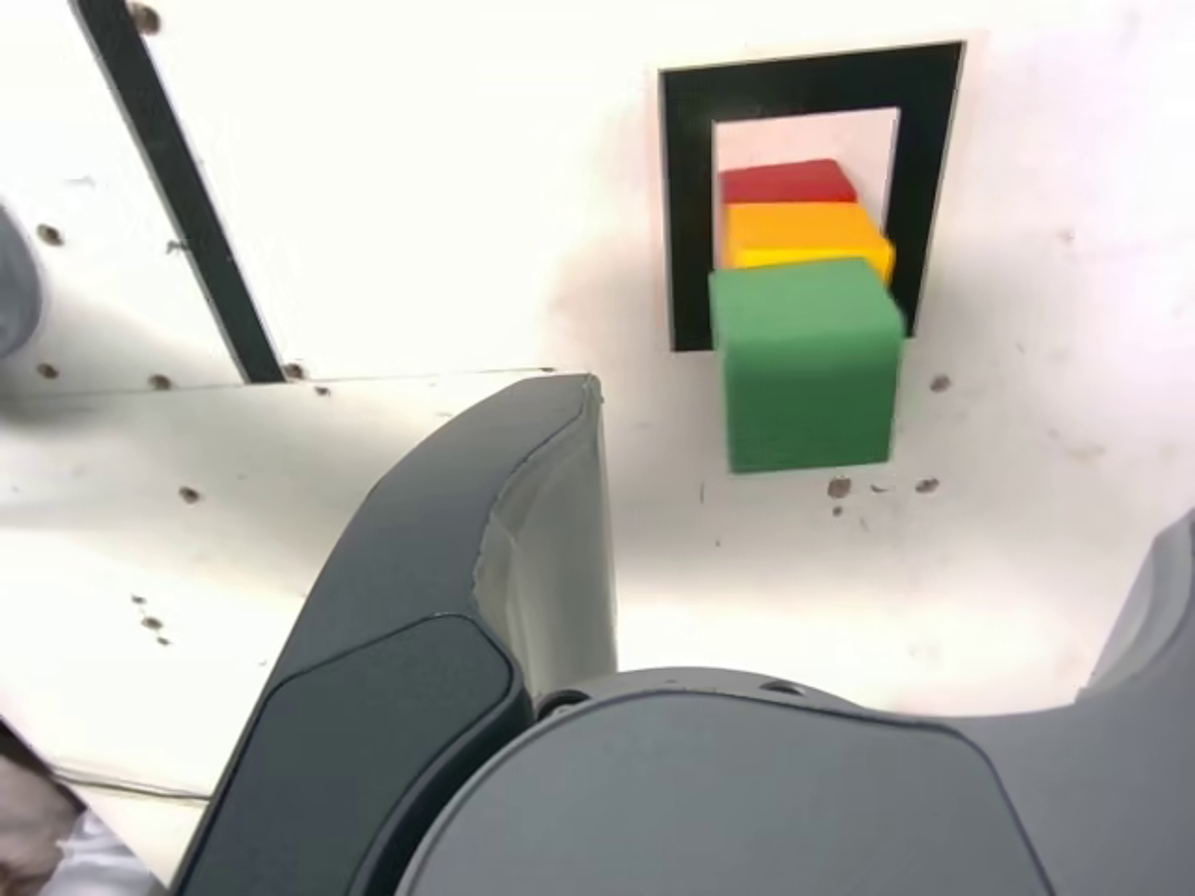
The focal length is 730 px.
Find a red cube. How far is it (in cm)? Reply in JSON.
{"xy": [788, 182], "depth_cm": 23.9}
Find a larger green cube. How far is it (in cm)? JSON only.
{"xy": [807, 359], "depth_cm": 16.7}
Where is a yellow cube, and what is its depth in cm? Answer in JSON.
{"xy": [803, 234], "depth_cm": 20.3}
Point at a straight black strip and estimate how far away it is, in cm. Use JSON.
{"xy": [178, 182], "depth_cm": 27.0}
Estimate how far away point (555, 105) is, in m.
0.25
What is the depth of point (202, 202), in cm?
27.5
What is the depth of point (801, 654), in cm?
40.9
